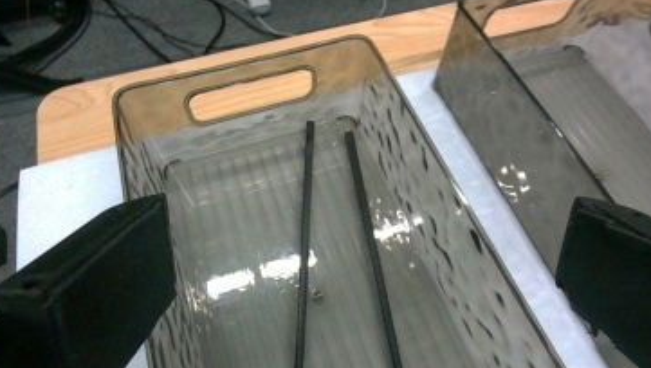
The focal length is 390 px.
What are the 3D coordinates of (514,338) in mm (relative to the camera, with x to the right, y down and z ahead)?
(88, 71, 177)

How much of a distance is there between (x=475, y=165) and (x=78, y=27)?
1400mm

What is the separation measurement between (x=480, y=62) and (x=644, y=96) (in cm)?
15.9

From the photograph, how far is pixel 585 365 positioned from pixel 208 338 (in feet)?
0.72

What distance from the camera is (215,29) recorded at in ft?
4.17

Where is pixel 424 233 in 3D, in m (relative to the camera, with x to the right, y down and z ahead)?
(0.062, 0.031, 0.242)

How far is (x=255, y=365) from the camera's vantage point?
0.22 meters

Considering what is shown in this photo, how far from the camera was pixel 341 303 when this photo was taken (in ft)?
0.78

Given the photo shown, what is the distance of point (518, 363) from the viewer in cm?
18.0

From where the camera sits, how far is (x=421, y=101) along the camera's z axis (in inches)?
12.68

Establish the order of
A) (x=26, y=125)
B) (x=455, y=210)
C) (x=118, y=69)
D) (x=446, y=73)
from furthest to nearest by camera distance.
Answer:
(x=118, y=69)
(x=26, y=125)
(x=446, y=73)
(x=455, y=210)

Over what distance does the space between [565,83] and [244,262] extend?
0.30m

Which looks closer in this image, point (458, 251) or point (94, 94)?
point (458, 251)

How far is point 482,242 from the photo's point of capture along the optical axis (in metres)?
0.18

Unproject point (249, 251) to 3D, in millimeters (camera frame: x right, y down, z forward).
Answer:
(-49, 44, 252)

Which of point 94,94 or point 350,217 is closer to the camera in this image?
point 350,217

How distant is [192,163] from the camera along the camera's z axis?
0.934 ft

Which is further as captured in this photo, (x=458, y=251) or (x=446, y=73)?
(x=446, y=73)

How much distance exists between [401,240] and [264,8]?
4.026 feet

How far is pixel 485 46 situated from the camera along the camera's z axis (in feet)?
0.82

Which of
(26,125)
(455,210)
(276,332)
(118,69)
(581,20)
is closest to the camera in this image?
(455,210)

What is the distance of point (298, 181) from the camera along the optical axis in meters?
0.28

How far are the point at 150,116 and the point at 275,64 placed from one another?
0.08m
